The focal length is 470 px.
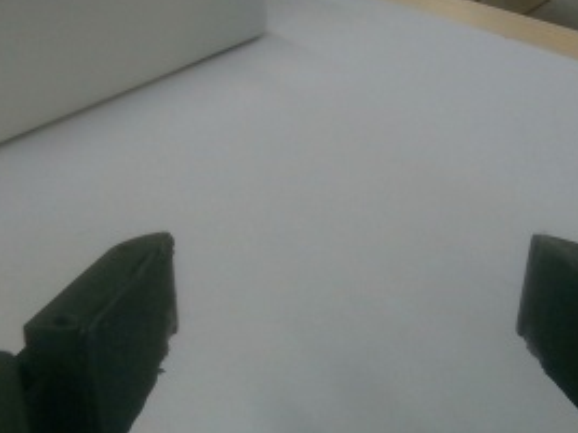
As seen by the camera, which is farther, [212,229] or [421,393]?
[212,229]

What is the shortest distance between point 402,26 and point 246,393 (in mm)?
345

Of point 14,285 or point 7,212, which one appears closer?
point 14,285

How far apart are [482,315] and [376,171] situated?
10.9 cm

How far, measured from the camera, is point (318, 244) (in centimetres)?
24.3

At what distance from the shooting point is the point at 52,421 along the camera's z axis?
65 millimetres

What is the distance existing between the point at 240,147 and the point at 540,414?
221 mm

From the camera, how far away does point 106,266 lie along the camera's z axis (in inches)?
3.17

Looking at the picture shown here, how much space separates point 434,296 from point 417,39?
260 mm

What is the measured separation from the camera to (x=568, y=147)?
27.6 centimetres

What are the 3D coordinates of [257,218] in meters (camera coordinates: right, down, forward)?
(-0.017, 0.001, 0.260)

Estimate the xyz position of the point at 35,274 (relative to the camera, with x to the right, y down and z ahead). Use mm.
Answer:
(-131, 30, 246)

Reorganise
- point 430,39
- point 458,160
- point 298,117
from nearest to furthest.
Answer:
point 458,160
point 298,117
point 430,39

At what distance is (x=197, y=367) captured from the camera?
0.200 meters

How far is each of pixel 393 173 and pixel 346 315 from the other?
0.336 feet

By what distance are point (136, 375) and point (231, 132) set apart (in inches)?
10.16

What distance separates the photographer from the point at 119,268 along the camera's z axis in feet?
0.263

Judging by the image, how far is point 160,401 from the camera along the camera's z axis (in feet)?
0.625

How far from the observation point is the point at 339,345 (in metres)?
0.201

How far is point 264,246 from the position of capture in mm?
245

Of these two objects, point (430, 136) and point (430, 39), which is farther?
point (430, 39)

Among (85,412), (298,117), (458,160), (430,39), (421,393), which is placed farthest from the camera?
(430,39)

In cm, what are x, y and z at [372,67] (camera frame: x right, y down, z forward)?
(6.5, -11.6, 36.5)
